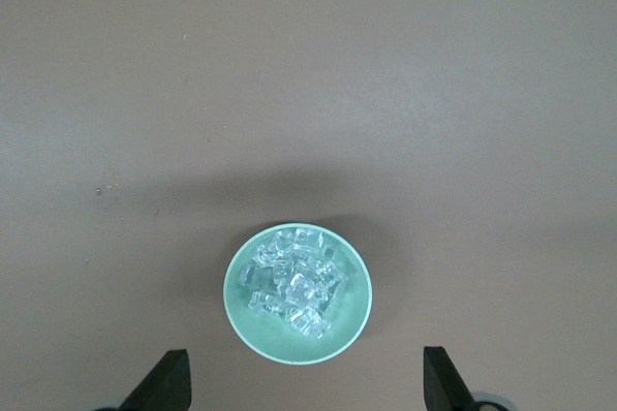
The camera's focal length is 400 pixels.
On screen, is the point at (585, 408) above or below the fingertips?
The point at (585, 408) appears below the fingertips in the picture.
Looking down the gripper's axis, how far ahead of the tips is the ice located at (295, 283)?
Estimated 21.7 cm.
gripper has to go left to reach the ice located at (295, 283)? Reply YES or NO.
YES
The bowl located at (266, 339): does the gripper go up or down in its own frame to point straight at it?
Move down.
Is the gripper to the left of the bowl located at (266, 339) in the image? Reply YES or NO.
NO
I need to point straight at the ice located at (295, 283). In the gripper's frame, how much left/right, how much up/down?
Shift 2.4 cm to the left and 3.6 cm down.
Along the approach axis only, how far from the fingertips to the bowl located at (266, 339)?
21.2 cm.
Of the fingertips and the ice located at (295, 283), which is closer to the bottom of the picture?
The fingertips are nearer the bottom of the picture than the ice located at (295, 283).
